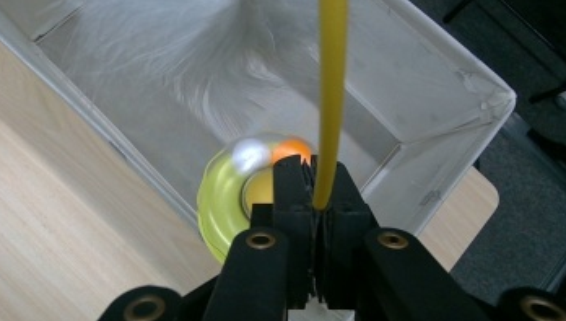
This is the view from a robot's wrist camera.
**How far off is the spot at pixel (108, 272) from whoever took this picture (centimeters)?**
Around 42.2 cm.

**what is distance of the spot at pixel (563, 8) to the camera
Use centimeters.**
Around 136.1 cm.

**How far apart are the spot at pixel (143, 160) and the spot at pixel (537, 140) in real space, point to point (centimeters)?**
Around 135.0 cm.

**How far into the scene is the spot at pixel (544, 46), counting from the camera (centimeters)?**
Around 133.1 cm.

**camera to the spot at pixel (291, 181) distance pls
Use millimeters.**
Around 108 mm.

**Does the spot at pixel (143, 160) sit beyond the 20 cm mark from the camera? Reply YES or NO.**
YES.

